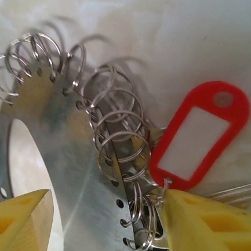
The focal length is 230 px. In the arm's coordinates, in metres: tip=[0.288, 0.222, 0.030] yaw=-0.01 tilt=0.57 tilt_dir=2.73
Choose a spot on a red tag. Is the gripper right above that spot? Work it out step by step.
Red tag: pixel (199, 138)
Where the gripper would land: (120, 188)
Error right in the picture ≈ 0.031 m
Error up in the picture ≈ 0.027 m
Picture right, in the arm's axes = (cos(yaw), sin(yaw)) = (cos(-0.01), sin(-0.01)) = (1.000, -0.010)
Picture up, in the arm's axes = (-sin(yaw), cos(yaw)) = (0.010, 1.000)
Move = error right * picture right + error up * picture up = 0.031 * (1.000, -0.010) + 0.027 * (0.010, 1.000) = (0.031, 0.027) m
Target = tip + move = (0.288, 0.222) + (0.031, 0.027) = (0.319, 0.249) m
Length of the move = sqrt(0.031^2 + 0.027^2) = 0.041 m
Lined up (within 0.02 m)? 0.041 >= 0.02, so no
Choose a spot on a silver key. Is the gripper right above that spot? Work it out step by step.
Silver key: pixel (243, 192)
Where the gripper would land: (120, 188)
Error right in the picture ≈ 0.047 m
Error up in the picture ≈ 0.007 m
Picture right, in the arm's axes = (cos(yaw), sin(yaw)) = (cos(-0.01), sin(-0.01)) = (1.000, -0.010)
Picture up, in the arm's axes = (-sin(yaw), cos(yaw)) = (0.010, 1.000)
Move = error right * picture right + error up * picture up = 0.047 * (1.000, -0.010) + 0.007 * (0.010, 1.000) = (0.047, 0.007) m
Target = tip + move = (0.288, 0.222) + (0.047, 0.007) = (0.335, 0.229) m
Length of the move = sqrt(0.047^2 + 0.007^2) = 0.048 m
Lined up (within 0.02 m)? 0.048 >= 0.02, so no
